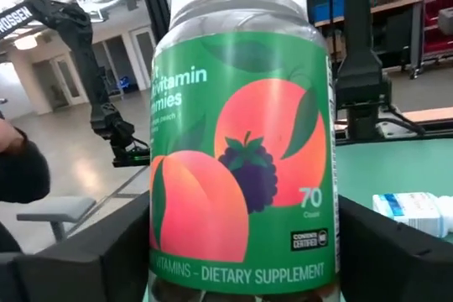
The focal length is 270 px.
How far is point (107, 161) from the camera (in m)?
3.231
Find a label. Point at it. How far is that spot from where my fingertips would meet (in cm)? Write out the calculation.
Where the fingertips would meet: at (235, 197), depth ≈ 10.9 cm
Label: at (242, 168), depth ≈ 6.9 cm
Forward = object depth - fingertip depth = 6.9 - 10.9 = -4.0 cm
Right of the fingertips ≈ -0.2 cm
Down from the fingertips ≈ -1.4 cm
Distance = √(forward² + right² + down²) = √((-4.0)² + (-0.2)² + (-1.4)²) = 4.2 cm
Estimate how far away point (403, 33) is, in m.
2.995
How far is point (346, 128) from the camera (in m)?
0.556
